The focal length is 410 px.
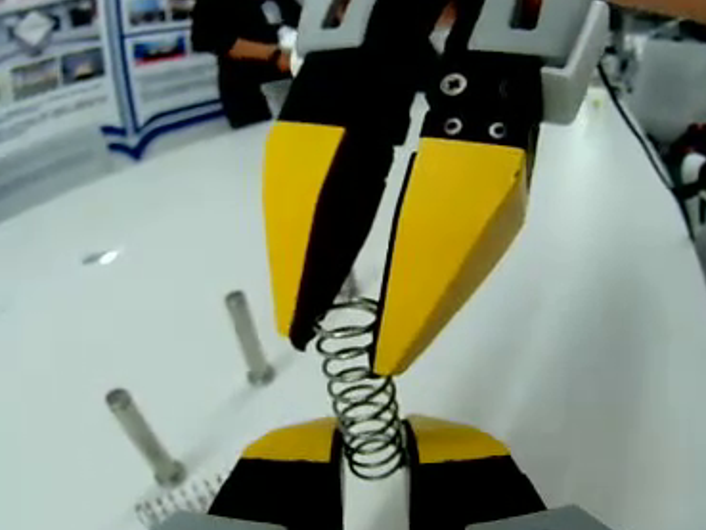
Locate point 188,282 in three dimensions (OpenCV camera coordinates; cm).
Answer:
(-14.9, 1.8, 34.8)

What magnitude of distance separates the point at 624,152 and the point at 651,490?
2.093 feet

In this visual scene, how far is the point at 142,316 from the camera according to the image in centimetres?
30.4

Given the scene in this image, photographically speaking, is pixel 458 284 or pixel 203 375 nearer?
pixel 458 284

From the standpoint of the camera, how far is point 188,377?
236 mm

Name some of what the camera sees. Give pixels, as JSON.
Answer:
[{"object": "small steel spring", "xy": [362, 402]}]

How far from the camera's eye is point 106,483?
0.530 feet

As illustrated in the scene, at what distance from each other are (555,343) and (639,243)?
17.4 centimetres

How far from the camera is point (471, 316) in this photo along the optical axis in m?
0.262

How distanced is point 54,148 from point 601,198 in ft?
3.781

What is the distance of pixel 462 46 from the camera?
0.243 feet

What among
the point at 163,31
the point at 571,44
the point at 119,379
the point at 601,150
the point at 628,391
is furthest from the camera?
the point at 163,31

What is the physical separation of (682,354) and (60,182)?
3.891 ft

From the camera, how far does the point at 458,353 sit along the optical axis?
9.15 inches

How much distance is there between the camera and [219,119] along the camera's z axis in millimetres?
2436

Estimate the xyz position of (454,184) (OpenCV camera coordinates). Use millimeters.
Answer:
(18, -14, 68)

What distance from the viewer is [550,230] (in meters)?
0.356

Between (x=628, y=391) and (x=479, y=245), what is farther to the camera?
(x=628, y=391)
